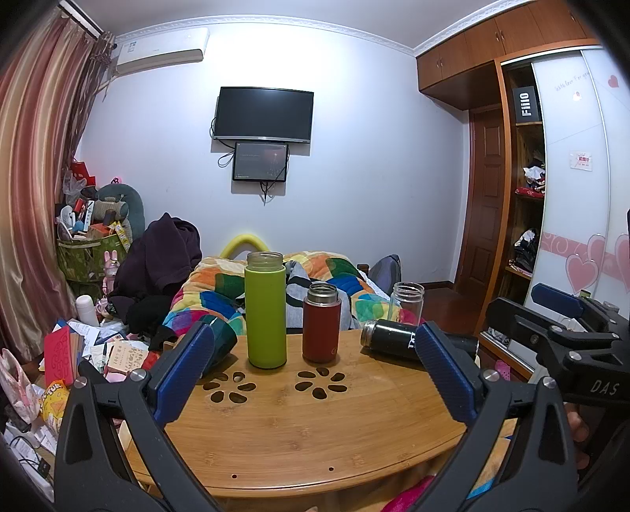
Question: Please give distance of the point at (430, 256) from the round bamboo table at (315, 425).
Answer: My estimate is 2.42 m.

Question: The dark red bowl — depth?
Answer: I can't see the dark red bowl here.

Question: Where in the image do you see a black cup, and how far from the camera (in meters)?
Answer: (394, 340), 0.38 m

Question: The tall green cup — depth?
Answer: The depth is 0.34 m.

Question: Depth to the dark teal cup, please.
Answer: 0.33 m.

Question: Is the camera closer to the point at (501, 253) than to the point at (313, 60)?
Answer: Yes

